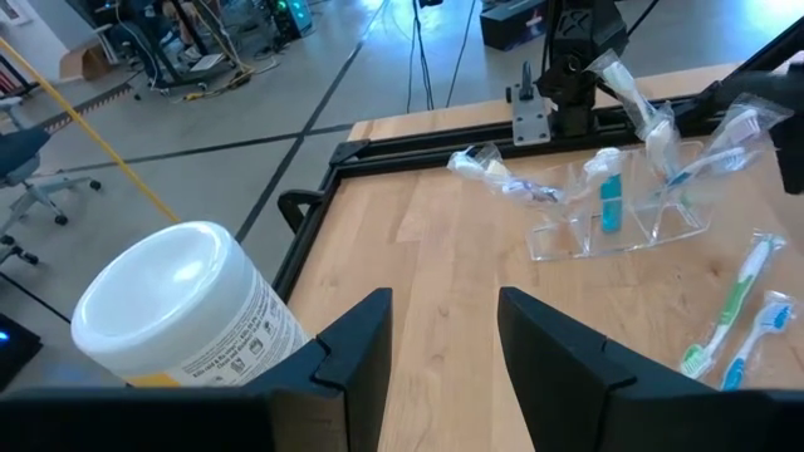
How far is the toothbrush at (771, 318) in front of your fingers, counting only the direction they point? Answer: Approximately 7.5 inches.
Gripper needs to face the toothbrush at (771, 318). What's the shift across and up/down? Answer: 11.4 inches to the right and 4.9 inches down, roughly.
